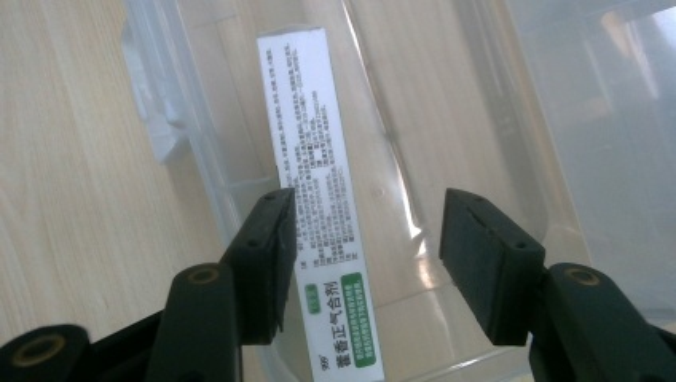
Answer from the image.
white-and-green box pixel = (319, 198)
estimated depth of the surface at (113, 77) = 0.225 meters
